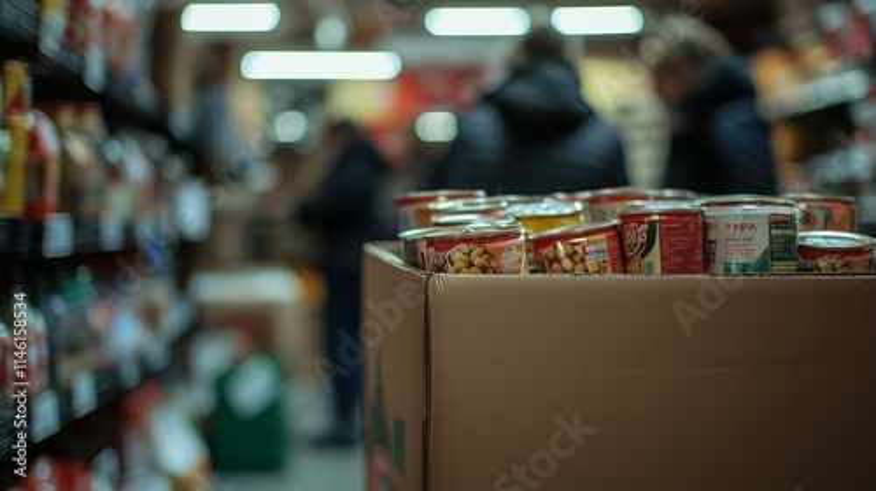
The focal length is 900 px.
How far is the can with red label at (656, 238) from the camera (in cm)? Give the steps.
Endpoints: (620, 238), (703, 238)
Actual size ≈ 10.8 cm
Apparent size = 703 − 620 = 83 px
Depth = focal length × actual size ÷ apparent size = 900 × 10.8 ÷ 83 = 117.1 cm
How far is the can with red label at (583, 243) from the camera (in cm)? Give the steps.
Endpoints: (533, 257), (620, 246)
Actual size ≈ 11.5 cm
Apparent size = √((620 − 533)² + (257 − 246)²) = 88 px
Depth = focal length × actual size ÷ apparent size = 900 × 11.5 ÷ 88 = 117.6 cm
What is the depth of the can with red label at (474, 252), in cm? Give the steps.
Endpoints: (424, 250), (525, 249)
Actual size ≈ 12.6 cm
Apparent size = √((525 − 424)² + (250 − 249)²) = 101 px
Depth = focal length × actual size ÷ apparent size = 900 × 12.6 ÷ 101 = 112.3 cm
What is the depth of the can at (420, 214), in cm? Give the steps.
Endpoints: (395, 210), (485, 195)
Actual size ≈ 15.9 cm
Apparent size = √((485 − 395)² + (210 − 195)²) = 91 px
Depth = focal length × actual size ÷ apparent size = 900 × 15.9 ÷ 91 = 157.3 cm
